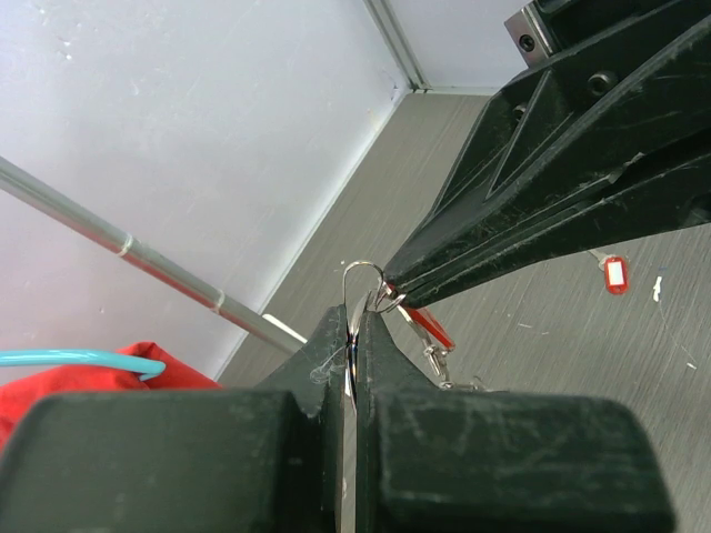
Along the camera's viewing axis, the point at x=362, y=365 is 9.5 centimetres out.
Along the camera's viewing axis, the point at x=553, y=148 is 10.4 centimetres out.
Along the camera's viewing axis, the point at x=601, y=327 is 49.8 centimetres out.
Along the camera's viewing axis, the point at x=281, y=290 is 80.1 centimetres out.
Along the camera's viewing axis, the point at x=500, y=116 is 14.4 centimetres out.
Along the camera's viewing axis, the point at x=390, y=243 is 72.3 centimetres out.
